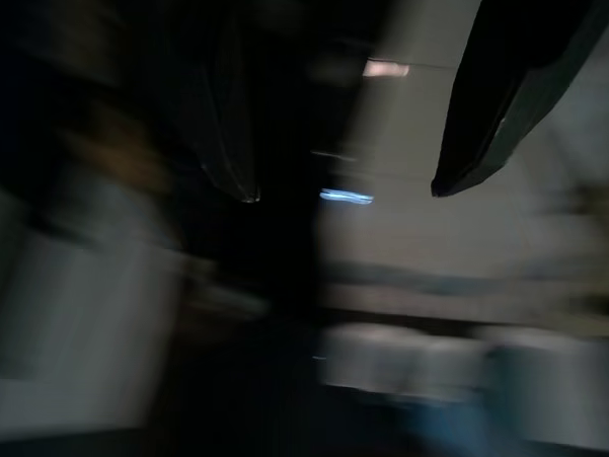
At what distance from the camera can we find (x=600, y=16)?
0.061 metres

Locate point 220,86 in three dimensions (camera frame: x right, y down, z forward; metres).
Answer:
(-0.016, -0.026, 0.076)

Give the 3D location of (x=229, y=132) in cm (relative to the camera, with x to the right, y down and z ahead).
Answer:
(-1.5, -1.9, 8.2)

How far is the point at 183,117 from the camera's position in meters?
0.082

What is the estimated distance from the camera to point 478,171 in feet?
0.287

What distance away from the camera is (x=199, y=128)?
0.084 m

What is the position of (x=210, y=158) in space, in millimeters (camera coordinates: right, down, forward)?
(-19, -14, 82)

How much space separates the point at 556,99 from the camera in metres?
0.071

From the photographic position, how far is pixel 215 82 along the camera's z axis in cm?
7.4

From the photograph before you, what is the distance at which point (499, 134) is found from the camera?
0.079 meters

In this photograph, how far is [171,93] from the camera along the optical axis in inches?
2.92

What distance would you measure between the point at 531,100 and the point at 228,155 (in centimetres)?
5.8

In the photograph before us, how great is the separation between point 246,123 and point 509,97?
50mm

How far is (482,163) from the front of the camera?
0.085 meters
